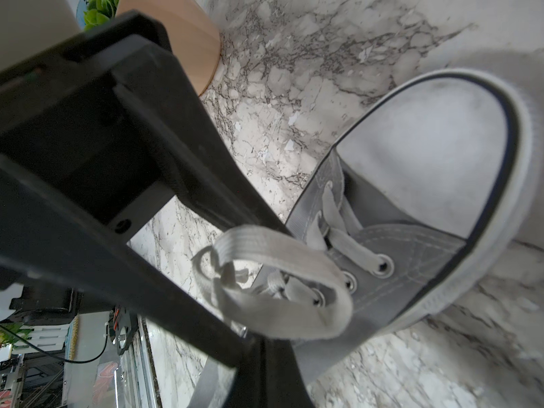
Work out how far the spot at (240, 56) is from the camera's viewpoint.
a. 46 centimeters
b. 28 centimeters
b. 28 centimeters

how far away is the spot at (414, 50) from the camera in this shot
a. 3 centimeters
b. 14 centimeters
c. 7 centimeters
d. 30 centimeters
b. 14 centimeters

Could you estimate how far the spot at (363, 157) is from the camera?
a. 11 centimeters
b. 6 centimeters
a. 11 centimeters

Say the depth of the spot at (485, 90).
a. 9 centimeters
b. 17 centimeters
a. 9 centimeters

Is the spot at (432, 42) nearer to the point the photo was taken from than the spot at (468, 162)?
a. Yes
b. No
b. No

